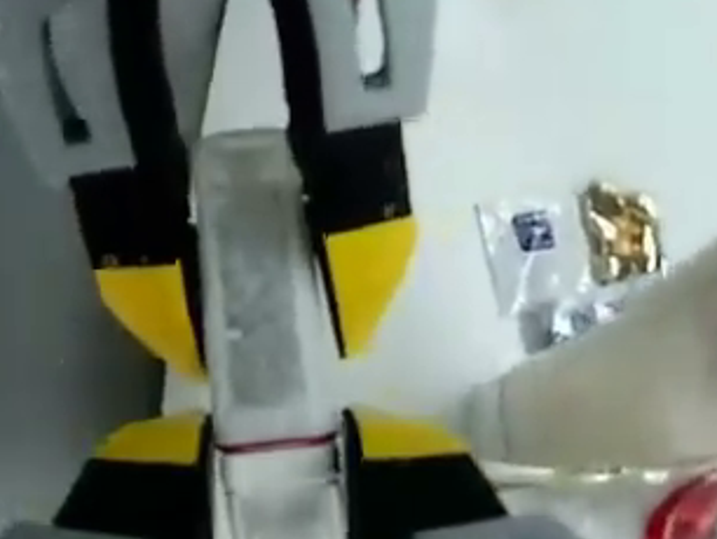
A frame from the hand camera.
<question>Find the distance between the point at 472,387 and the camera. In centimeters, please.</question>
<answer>About 21.9 centimeters from the camera.</answer>
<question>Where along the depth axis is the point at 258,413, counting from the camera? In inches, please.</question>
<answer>The camera is 4.1 inches from the point at 258,413.</answer>
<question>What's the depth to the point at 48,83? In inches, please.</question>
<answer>2.8 inches from the camera.</answer>
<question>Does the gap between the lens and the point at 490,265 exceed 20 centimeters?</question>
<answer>Yes</answer>
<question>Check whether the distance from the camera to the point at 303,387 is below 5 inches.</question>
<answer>Yes</answer>
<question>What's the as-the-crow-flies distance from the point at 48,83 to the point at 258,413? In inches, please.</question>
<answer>Around 3.2 inches, point to point.</answer>
